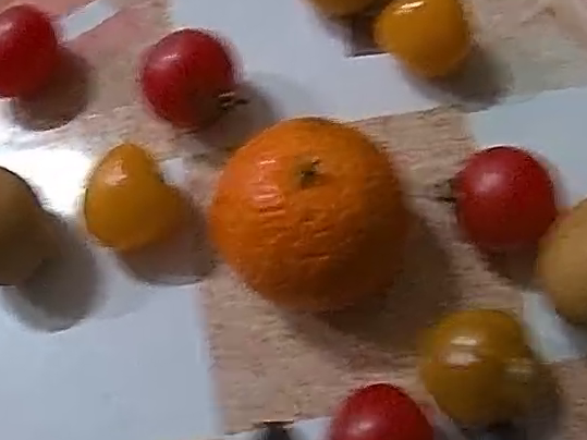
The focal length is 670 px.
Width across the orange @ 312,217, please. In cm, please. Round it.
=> Around 3 cm, I'd say.
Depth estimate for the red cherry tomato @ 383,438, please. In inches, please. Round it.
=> It's roughly 4 in from the lens.
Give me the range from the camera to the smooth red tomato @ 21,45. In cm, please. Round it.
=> Maybe 14 cm.
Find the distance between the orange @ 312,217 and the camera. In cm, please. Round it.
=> The depth is 11 cm.
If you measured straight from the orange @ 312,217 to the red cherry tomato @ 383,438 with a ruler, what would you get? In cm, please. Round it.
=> That's roughly 4 cm.
